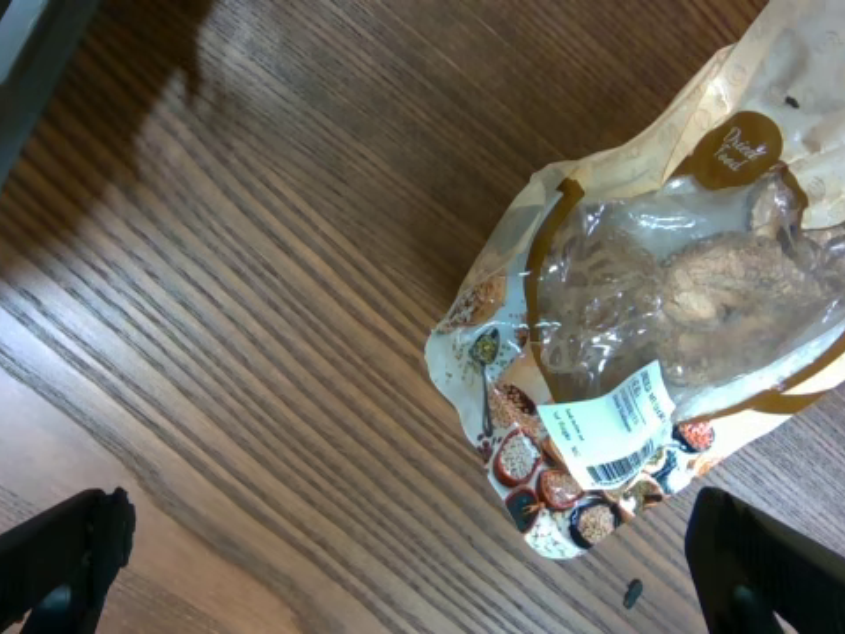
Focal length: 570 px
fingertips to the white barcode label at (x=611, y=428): 10.2 cm.
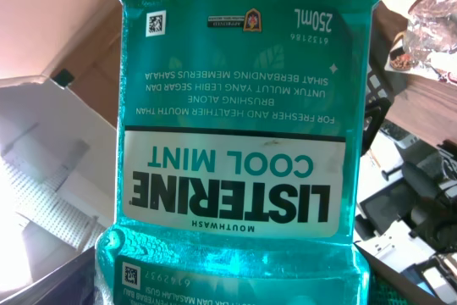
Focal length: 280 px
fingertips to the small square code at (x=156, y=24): 7.5 cm.
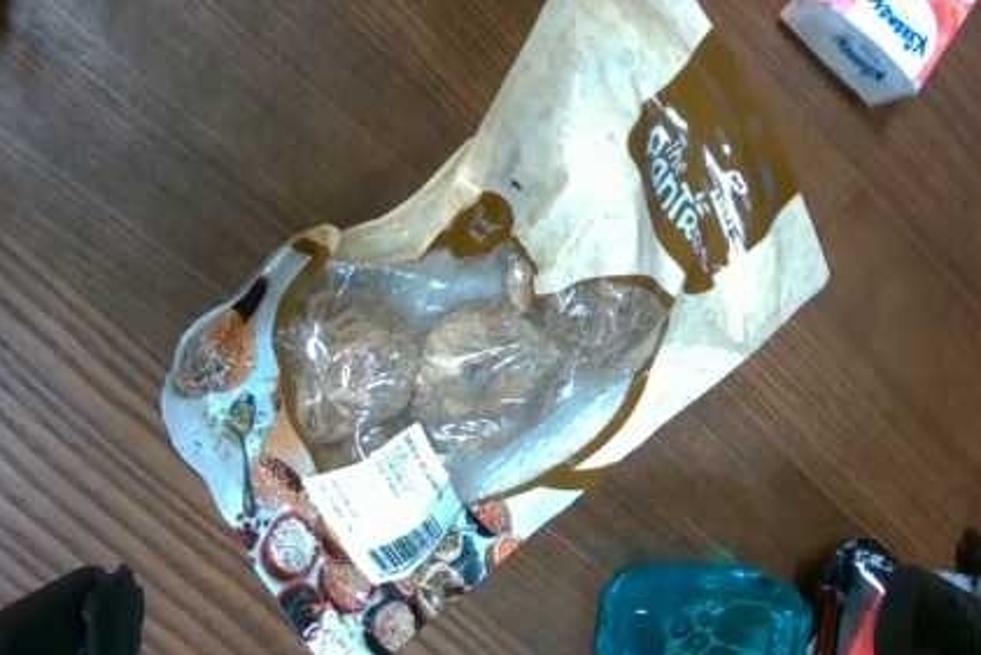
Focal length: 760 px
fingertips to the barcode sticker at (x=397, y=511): 13.5 cm.
